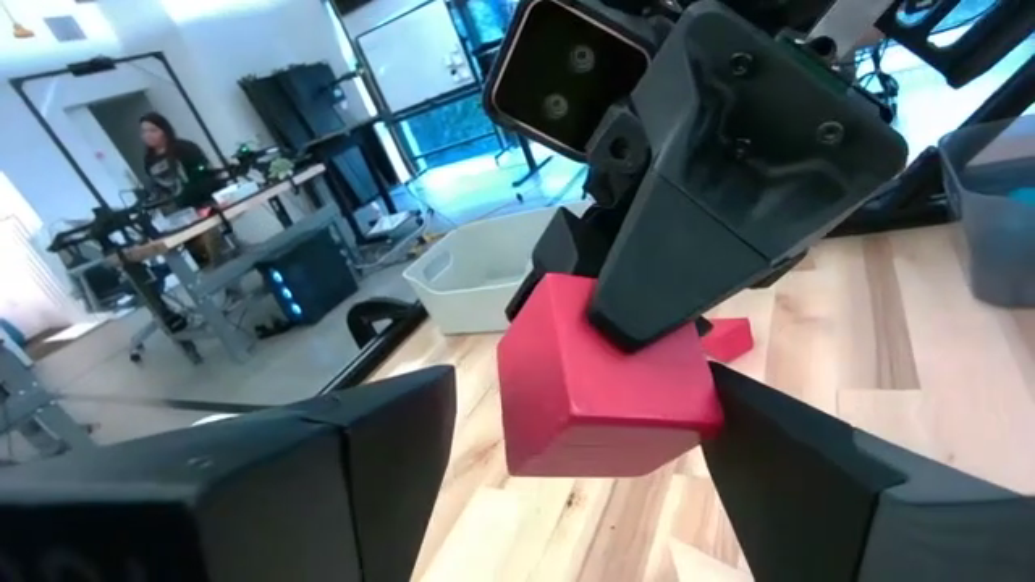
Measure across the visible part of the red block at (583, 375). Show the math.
Real size ≈ 4.1 cm
Endpoints: (500, 375), (710, 375)
Size in pixels = 710 − 500 = 210 px
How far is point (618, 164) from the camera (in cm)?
17.0
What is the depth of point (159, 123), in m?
3.401
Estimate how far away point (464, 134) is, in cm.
483.7
